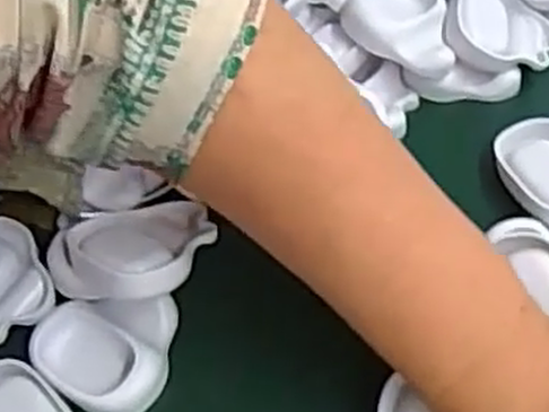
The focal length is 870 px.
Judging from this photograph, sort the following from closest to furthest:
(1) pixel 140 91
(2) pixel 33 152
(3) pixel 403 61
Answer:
(1) pixel 140 91 → (2) pixel 33 152 → (3) pixel 403 61

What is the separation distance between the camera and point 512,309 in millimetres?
322

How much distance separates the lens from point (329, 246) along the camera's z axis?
31.7 centimetres

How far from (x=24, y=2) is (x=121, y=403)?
176mm

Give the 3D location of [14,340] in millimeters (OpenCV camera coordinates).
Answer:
(-117, 60, 401)

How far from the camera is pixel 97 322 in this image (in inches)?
15.77

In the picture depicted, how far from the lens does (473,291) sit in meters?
0.317

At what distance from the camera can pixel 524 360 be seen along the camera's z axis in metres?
0.311

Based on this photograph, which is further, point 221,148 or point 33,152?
point 33,152

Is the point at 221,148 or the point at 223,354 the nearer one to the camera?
the point at 221,148

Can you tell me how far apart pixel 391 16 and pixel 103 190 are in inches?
6.73

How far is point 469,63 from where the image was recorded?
448 mm

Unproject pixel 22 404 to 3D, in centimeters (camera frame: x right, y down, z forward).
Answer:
(-10.7, 8.4, 37.8)

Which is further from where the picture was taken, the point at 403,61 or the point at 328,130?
the point at 403,61

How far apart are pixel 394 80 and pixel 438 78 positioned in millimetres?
24

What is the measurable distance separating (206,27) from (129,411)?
0.564 ft

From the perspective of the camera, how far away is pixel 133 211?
41.3 cm

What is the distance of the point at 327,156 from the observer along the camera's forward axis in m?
0.308

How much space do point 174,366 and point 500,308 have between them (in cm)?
15.2

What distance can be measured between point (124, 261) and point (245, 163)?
87 millimetres

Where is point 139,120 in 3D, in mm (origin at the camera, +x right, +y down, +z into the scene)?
(-48, -31, 314)

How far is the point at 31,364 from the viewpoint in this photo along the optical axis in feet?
1.276

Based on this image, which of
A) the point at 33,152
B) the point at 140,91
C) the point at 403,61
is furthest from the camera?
the point at 403,61
